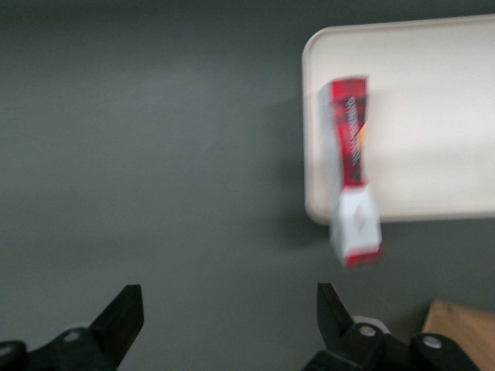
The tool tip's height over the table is 291 mm.
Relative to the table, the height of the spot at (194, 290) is 0 mm.
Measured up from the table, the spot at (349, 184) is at 52 mm.
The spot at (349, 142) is 44 mm above the table.
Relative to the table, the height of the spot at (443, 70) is 0 mm.
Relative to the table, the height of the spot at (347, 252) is 96 mm.
